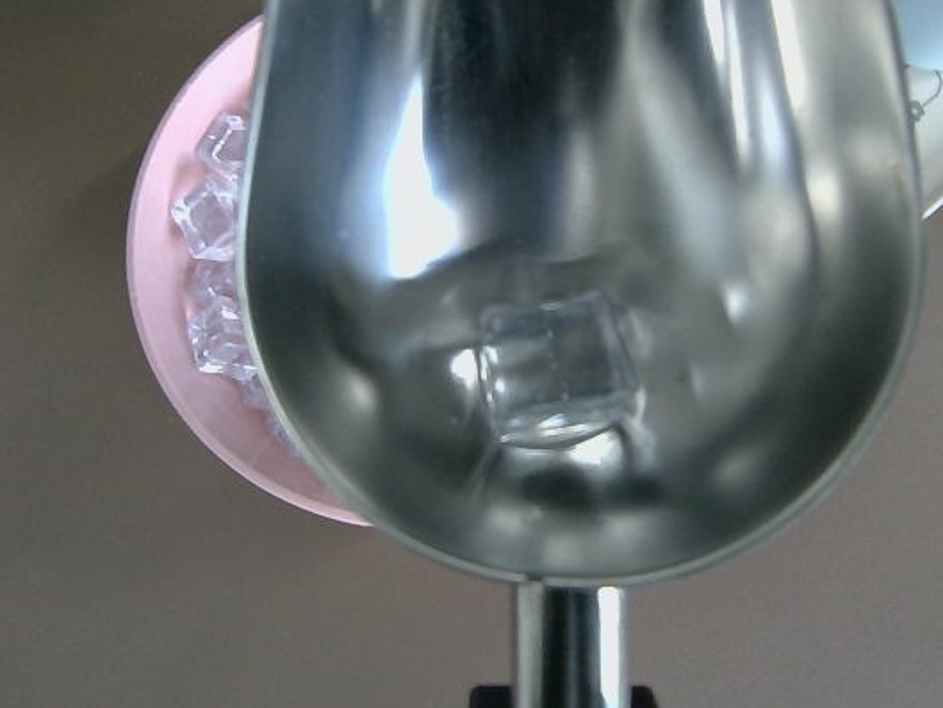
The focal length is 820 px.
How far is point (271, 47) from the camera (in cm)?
12.9
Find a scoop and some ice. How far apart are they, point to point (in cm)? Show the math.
Scoop: pixel (582, 263), depth ≈ 14.0 cm
Ice: pixel (205, 214), depth ≈ 30.4 cm
Difference in the image plane ≈ 12.2 cm
Depth difference = 30.4 − 14.0 = 16.4 cm
Total distance = √(difference in the image plane² + depth difference²) = √(12.2² + 16.4²) = 20.4 cm
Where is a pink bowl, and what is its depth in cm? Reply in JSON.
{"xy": [232, 428], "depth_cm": 28.0}
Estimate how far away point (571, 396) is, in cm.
13.4
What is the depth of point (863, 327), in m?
0.136
